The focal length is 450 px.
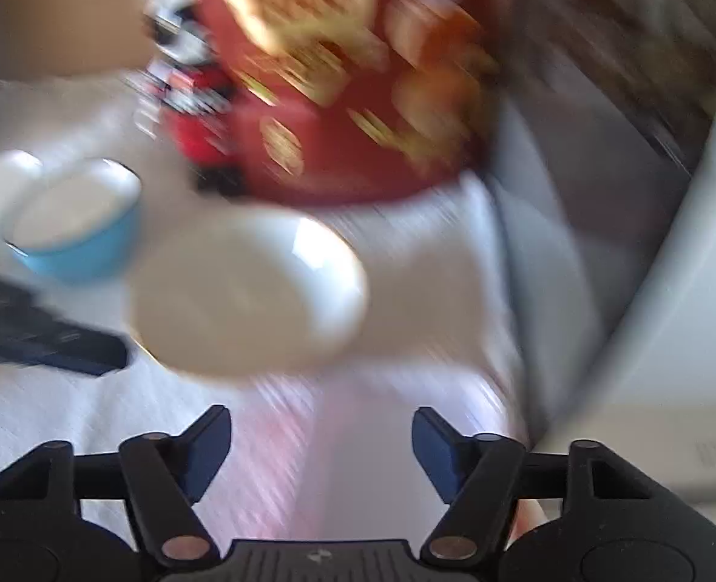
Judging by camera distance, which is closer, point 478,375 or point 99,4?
point 478,375

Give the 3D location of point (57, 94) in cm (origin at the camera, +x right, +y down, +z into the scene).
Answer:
(-42.9, -29.3, 50.9)

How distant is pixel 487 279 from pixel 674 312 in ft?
0.634

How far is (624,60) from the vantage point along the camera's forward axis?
0.187 metres

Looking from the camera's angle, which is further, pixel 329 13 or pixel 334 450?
pixel 329 13

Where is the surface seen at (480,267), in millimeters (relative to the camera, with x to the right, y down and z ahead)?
(96, -18, 345)

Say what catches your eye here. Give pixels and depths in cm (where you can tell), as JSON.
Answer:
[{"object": "blue bowl", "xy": [78, 226]}, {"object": "cream bowl", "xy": [248, 293], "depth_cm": 36.3}]

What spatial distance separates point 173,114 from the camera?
16.32 inches

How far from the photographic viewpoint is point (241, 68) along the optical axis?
0.360 metres

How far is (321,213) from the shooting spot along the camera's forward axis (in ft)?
1.427

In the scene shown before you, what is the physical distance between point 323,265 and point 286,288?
5.0cm

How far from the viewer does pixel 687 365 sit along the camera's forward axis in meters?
0.157

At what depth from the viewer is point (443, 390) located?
0.295 metres

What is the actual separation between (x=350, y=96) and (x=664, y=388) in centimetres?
32.1

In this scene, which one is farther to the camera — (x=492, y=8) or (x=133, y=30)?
(x=133, y=30)

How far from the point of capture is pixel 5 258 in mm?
392

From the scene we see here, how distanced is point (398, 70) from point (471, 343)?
239 mm

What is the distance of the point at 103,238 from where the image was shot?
0.346 meters
